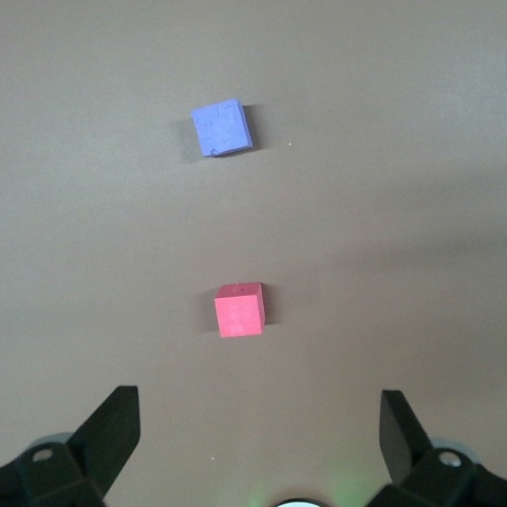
Input: With respect to the pinkish-red cube at (239, 305), what is the relative position of the purple-blue cube at (221, 121) along the camera's left/right, up/down and forward/back axes?
A) left: 2 centimeters, then up: 24 centimeters, then back: 6 centimeters B) left: 2 centimeters, then down: 24 centimeters, then back: 6 centimeters
Output: A
Input: Is the pinkish-red cube at (239, 305) thinner than 8 centimeters in width?
A) Yes B) No
Output: A
Input: With fingers that open to 9 centimeters, is the purple-blue cube at (221, 121) narrow enough for the gripper to close around it?
A) No B) Yes
Output: B
